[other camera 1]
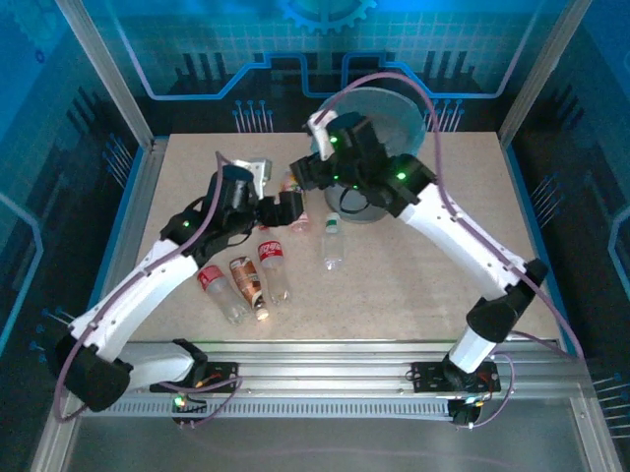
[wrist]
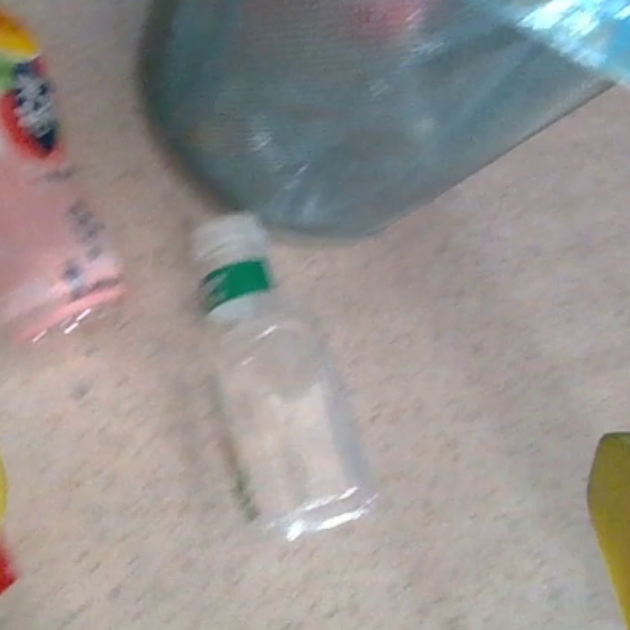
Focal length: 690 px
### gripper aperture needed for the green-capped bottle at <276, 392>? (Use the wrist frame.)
5.7 centimeters

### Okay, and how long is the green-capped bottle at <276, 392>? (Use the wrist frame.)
16.2 centimeters

